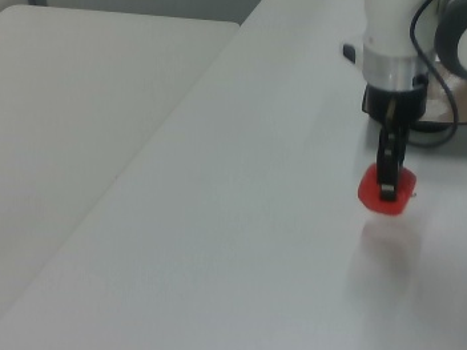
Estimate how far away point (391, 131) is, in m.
1.022
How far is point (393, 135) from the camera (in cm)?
102.5
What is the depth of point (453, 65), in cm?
86.2
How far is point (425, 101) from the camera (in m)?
1.017
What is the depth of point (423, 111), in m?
1.021
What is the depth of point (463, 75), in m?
0.868
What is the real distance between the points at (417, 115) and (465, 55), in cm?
17.8
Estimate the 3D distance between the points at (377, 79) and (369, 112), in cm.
6.4
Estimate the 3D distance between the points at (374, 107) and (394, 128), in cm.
3.7
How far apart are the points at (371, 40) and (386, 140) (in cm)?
13.6
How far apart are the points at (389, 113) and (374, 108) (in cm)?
2.1
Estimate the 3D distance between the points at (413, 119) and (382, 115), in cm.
3.8
